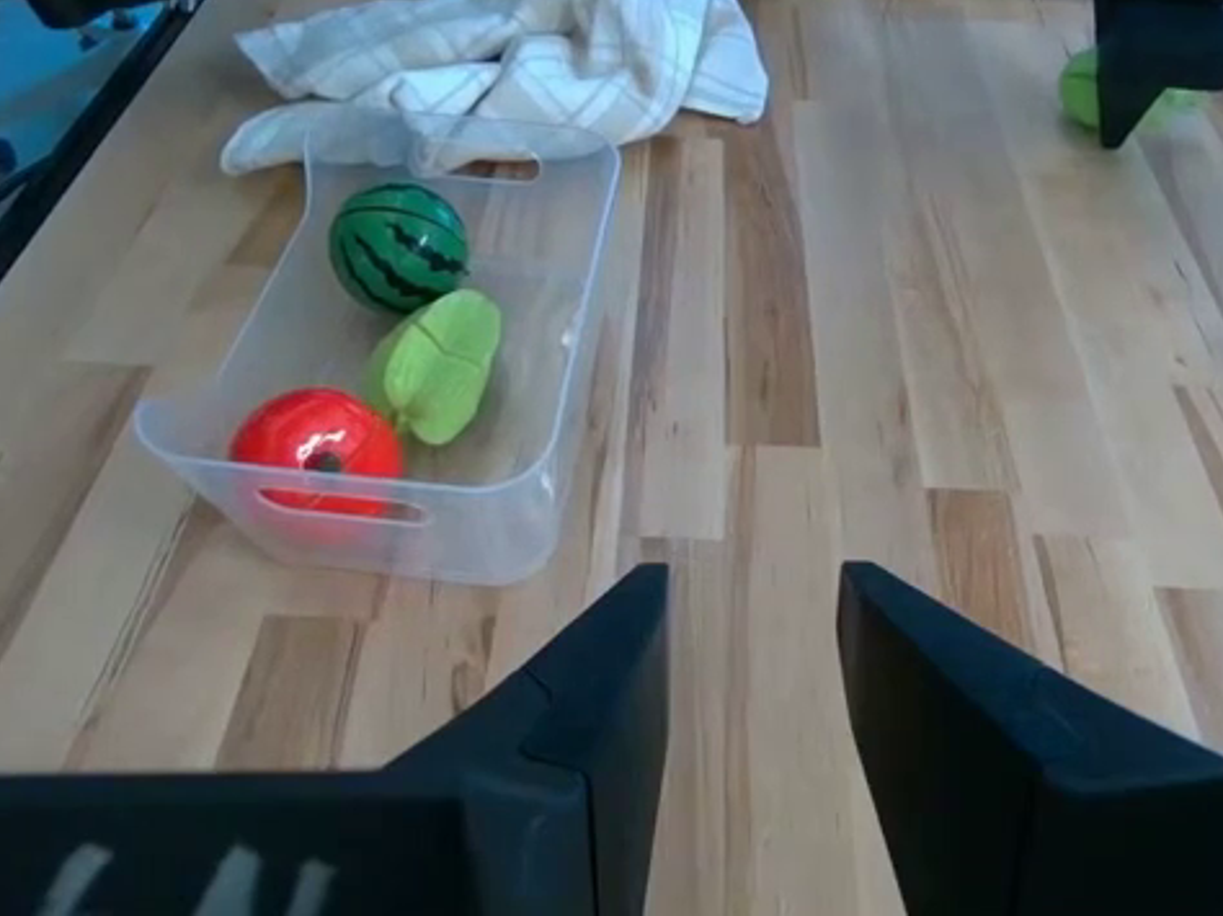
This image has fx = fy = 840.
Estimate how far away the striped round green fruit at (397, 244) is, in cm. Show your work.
Actual size ≈ 5.9 cm
Edge pixels: (337, 275), (457, 215)
Size in pixels = sqrt((457 - 337)^2 + (275 - 215)^2) = 134 px
Distance = focal length * actual size / size in pixels = 840 * 5.9 / 134 = 37.0 cm
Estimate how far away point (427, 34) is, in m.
0.479
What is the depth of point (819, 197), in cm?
47.9
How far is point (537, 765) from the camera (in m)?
0.058
